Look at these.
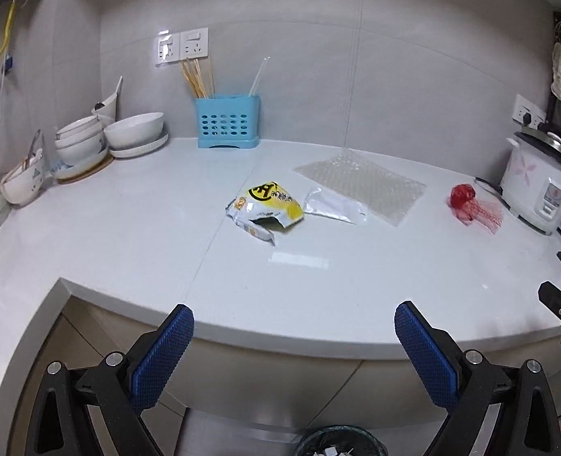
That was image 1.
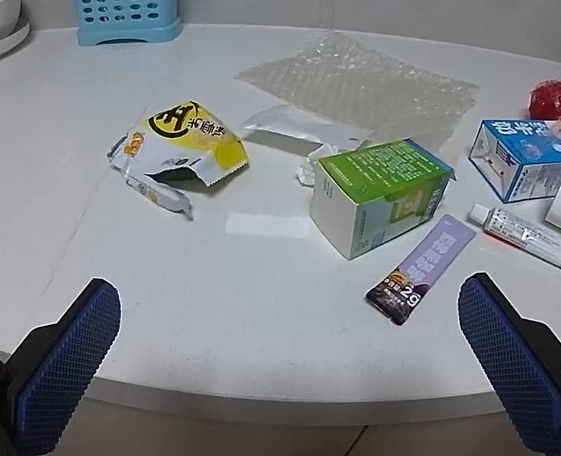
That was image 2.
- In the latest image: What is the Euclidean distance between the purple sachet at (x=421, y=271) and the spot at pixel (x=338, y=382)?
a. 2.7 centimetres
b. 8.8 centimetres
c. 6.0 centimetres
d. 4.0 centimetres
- b
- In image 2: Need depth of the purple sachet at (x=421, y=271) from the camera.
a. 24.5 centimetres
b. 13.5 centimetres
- a
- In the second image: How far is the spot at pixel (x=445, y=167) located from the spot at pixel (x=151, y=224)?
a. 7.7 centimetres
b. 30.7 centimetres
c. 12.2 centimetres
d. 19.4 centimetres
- d
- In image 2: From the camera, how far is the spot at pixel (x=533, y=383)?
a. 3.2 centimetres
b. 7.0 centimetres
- b
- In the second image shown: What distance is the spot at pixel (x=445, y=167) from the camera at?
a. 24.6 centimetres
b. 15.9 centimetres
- a
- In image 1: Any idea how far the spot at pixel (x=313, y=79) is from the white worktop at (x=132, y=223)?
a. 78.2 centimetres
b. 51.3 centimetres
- b
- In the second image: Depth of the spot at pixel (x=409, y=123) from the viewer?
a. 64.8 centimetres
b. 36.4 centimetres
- b
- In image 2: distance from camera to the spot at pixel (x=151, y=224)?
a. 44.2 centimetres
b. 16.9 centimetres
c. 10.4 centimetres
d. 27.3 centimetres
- d
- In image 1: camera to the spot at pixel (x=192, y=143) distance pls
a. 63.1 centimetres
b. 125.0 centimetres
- a
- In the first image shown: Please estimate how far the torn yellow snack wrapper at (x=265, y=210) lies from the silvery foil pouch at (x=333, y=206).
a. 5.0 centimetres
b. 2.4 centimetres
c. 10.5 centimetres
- c
